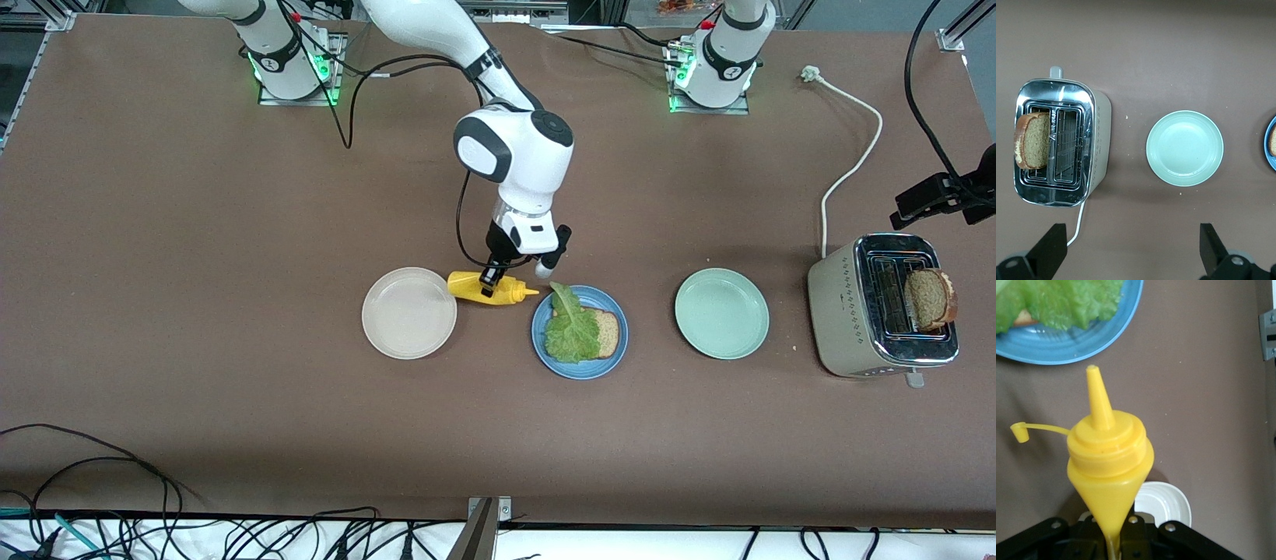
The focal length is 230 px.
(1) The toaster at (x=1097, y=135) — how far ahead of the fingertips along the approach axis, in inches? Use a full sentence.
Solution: Projected onto the approach axis, the distance from the fingertips to the toaster at (x=1097, y=135) comes to 11.4 inches.
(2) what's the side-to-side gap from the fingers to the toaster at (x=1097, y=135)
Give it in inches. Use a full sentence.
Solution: Taken left-right from the claw, the toaster at (x=1097, y=135) is located 3.6 inches left.
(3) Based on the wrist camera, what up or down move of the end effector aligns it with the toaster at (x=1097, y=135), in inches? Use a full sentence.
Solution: On the wrist cam picture, the toaster at (x=1097, y=135) is away from where the fingers aim, vertically, by 2.1 inches up.
